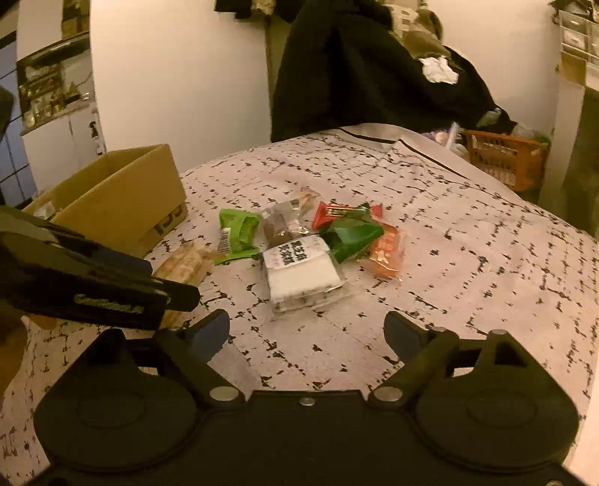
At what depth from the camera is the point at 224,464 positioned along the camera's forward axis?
3.6 centimetres

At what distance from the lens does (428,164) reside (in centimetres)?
39.3

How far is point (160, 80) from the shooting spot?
1.019m

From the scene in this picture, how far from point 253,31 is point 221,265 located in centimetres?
150.9

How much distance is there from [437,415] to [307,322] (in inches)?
5.66

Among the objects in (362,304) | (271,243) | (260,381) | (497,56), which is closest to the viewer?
(260,381)

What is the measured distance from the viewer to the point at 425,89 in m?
0.464

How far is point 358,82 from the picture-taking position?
0.432 metres

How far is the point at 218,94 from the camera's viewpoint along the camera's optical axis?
1.244 metres

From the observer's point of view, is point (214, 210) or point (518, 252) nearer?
point (518, 252)

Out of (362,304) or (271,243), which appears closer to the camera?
(362,304)

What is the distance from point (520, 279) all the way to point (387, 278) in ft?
0.400

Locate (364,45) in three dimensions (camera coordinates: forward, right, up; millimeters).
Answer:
(416, 106, 377)

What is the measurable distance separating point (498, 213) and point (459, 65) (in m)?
0.439

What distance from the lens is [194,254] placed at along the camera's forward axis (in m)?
0.227

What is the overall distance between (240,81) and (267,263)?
4.707 ft

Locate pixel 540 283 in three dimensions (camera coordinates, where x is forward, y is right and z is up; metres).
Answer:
(0.177, 0.201, -0.031)

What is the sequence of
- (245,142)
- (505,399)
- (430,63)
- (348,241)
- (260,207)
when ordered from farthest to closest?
(245,142)
(430,63)
(260,207)
(348,241)
(505,399)

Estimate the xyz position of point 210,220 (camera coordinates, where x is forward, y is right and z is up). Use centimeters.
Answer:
(32.0, -11.6, 3.2)

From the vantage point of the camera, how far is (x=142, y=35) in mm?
837

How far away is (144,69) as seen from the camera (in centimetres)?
94.1

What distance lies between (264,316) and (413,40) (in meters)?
0.595

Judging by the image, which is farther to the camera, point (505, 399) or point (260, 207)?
point (260, 207)
